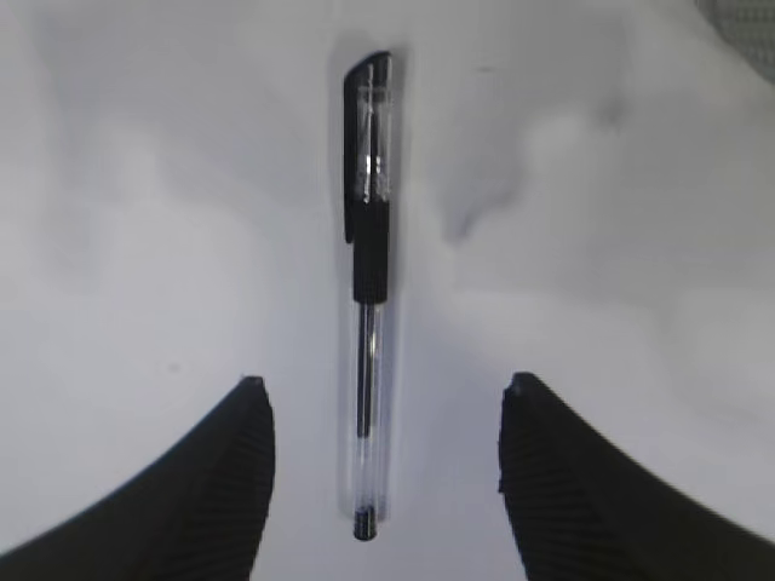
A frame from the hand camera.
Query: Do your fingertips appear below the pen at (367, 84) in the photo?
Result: yes
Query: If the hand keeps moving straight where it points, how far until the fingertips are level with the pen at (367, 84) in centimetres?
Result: 6
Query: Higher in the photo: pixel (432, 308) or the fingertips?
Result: pixel (432, 308)
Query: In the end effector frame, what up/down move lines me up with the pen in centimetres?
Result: up: 5
